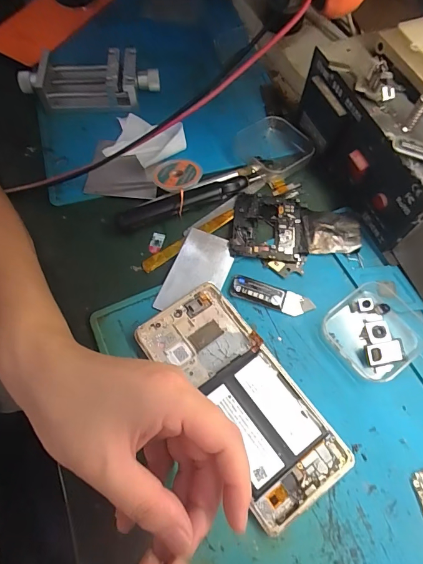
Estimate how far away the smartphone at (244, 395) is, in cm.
26.2
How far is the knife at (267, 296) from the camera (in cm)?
29.5
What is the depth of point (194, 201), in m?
0.321
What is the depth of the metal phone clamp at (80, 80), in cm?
37.9
